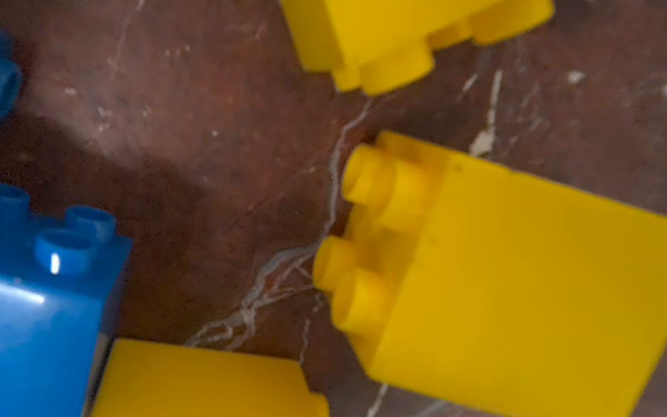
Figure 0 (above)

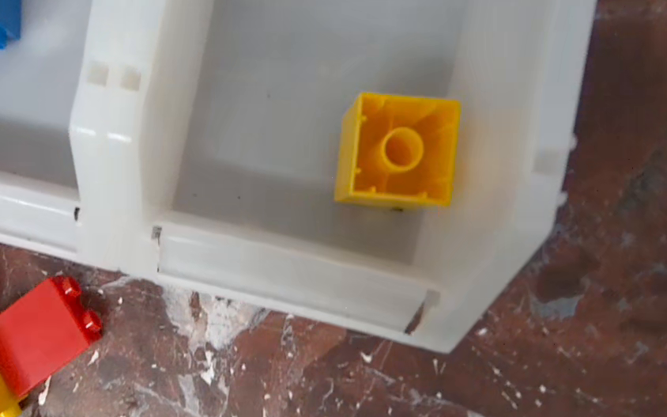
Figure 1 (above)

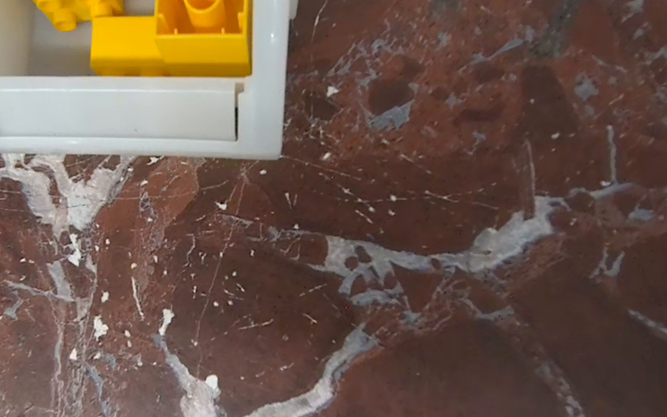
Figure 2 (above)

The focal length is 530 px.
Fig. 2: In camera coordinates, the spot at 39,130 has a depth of 17.4 cm.
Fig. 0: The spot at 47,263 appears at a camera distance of 7.0 cm.
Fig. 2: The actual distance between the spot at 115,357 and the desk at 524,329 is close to 15.7 cm.
